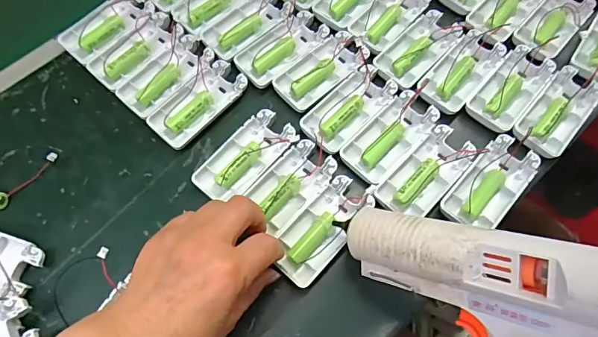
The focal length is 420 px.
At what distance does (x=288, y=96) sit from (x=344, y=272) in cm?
16.6

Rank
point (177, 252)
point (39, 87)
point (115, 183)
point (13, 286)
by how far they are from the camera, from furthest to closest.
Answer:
point (39, 87)
point (115, 183)
point (13, 286)
point (177, 252)

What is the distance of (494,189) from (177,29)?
13.07 inches

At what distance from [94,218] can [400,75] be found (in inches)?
12.12

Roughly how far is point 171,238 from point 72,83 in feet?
0.768

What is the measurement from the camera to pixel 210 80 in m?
0.410

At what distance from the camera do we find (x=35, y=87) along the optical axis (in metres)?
0.414

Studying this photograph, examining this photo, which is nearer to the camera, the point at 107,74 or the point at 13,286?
the point at 13,286

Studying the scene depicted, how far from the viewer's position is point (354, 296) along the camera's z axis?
34.3 centimetres

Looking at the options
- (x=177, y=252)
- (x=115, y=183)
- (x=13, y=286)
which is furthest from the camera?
(x=115, y=183)

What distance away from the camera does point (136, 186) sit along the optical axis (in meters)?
0.377

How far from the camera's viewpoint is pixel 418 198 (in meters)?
0.364

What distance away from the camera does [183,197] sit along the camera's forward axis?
0.371 metres

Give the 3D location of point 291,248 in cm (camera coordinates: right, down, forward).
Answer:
(-0.6, 6.5, 34.3)

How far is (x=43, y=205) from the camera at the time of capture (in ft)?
1.214

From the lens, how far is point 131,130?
398mm

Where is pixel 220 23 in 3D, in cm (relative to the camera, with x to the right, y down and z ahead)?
(-8.0, -14.7, 43.0)

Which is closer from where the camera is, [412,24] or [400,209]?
[400,209]

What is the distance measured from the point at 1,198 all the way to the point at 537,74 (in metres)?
0.498

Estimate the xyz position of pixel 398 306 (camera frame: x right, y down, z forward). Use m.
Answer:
(0.079, 0.110, 0.336)

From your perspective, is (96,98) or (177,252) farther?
(96,98)

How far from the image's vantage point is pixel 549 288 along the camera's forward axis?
220mm

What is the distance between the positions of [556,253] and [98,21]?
17.24 inches
